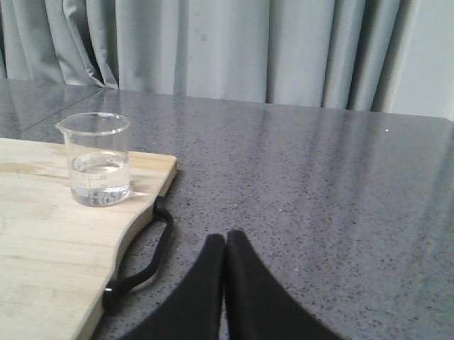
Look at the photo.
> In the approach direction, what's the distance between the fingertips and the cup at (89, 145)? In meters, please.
That'd be 0.140 m.
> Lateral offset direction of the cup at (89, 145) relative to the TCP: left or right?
Left, that's it.
